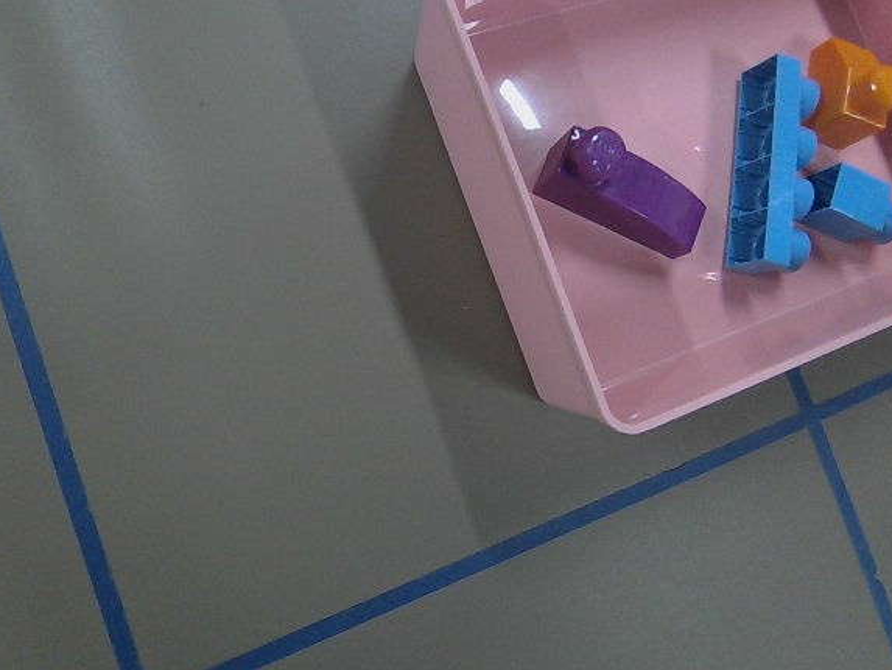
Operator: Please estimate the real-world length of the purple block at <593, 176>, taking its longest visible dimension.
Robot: About 3.8 in.
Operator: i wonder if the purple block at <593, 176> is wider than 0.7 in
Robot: Yes.
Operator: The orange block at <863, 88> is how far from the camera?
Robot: About 16.6 in.
